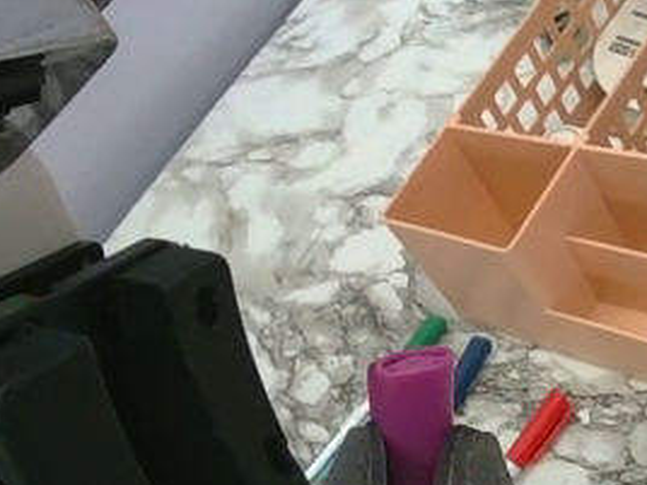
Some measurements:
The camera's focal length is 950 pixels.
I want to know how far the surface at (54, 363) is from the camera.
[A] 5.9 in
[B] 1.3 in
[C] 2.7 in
[A]
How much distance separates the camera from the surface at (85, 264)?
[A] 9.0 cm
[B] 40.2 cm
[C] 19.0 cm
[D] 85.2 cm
[C]
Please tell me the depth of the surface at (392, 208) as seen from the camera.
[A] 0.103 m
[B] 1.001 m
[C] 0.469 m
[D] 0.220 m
[C]
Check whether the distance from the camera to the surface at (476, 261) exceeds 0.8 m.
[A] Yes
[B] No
[B]
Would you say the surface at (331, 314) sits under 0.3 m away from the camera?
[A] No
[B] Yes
[A]
